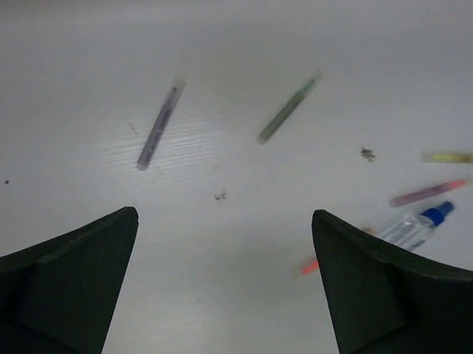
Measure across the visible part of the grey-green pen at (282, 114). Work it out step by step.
Physical span ≈ 12.3 cm
Endpoints: (259, 141), (321, 72)
Apparent span = √((321 − 259)² + (141 − 72)²) = 93 px
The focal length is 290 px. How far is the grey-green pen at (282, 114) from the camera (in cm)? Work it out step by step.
Depth = focal length × physical span ÷ apparent span = 290 × 12.3 ÷ 93 = 38.4 cm
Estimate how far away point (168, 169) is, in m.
0.348
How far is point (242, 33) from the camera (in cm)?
36.2
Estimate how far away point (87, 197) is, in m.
0.337
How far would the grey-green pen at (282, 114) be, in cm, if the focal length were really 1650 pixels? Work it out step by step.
Depth = focal length × physical span ÷ apparent span = 1650 × 12.3 ÷ 93 = 218.2 cm
